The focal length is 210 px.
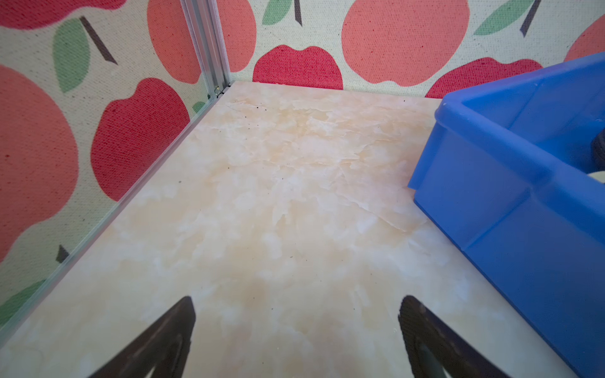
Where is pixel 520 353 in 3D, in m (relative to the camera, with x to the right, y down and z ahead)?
(0.142, 0.101, 0.135)

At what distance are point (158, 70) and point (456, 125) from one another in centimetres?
37.6

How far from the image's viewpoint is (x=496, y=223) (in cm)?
13.9

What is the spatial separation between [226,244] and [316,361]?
106mm

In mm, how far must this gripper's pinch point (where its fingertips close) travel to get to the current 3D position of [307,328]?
66

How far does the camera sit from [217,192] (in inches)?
8.84

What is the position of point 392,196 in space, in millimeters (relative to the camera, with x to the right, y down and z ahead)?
(97, 11, 219)

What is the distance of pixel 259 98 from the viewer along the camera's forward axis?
355mm

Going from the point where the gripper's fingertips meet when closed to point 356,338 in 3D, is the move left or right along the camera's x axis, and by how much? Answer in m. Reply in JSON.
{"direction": "right", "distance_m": 0.040}

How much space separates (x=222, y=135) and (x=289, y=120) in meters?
0.10

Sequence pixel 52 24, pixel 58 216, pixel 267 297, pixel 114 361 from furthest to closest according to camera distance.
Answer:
1. pixel 58 216
2. pixel 52 24
3. pixel 267 297
4. pixel 114 361

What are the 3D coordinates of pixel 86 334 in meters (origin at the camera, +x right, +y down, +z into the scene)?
(-0.144, 0.095, 0.144)

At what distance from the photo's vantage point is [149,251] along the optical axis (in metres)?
0.18

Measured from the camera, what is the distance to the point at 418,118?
0.31 meters

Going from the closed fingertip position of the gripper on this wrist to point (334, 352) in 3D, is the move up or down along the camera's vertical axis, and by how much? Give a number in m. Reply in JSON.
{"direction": "down", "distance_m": 0.050}

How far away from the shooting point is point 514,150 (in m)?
0.12

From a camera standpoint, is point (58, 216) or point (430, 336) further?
point (58, 216)

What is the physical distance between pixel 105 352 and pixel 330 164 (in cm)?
23.5

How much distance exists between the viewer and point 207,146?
274 mm

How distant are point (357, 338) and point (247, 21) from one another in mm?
449

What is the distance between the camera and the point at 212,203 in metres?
0.21

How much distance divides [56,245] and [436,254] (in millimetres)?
366

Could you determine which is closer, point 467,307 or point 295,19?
point 467,307

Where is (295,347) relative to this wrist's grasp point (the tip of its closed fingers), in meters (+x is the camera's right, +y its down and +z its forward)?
(-0.001, 0.048, 0.044)

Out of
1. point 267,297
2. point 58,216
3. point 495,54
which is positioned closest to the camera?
point 267,297

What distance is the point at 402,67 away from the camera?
0.37 meters

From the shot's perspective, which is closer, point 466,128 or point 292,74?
point 466,128
